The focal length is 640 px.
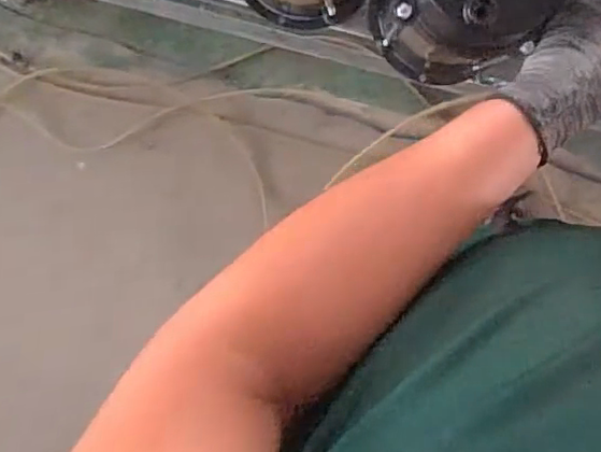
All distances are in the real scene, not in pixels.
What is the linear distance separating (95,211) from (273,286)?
4.093ft

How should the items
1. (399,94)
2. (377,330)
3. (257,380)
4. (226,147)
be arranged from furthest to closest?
(226,147), (399,94), (377,330), (257,380)

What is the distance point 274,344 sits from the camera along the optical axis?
13.32 inches

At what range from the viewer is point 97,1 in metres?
1.368

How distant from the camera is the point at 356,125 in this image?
1.444m

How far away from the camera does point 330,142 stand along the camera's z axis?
1468mm

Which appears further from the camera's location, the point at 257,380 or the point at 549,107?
the point at 549,107

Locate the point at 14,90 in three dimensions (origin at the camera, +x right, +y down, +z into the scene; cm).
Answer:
(-58.5, -29.6, 145.5)

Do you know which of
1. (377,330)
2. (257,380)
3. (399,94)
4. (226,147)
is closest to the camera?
(257,380)

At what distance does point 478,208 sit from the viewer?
403 millimetres

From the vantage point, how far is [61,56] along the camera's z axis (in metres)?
1.469

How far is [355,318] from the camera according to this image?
0.361 m

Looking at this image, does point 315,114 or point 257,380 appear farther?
point 315,114

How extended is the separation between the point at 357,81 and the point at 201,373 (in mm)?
1163

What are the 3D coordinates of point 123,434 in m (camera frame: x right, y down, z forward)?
(-0.072, 0.087, 0.311)

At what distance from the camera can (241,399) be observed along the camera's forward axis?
0.322 meters

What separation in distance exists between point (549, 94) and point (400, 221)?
0.447 feet

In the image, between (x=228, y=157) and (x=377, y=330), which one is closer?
(x=377, y=330)

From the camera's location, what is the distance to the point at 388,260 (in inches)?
14.51

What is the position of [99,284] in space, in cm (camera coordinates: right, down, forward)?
(-42.4, 11.6, 155.3)

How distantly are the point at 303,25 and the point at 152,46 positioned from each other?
86.2 cm

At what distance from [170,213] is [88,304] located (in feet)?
0.841

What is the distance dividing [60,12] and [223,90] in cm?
36.8
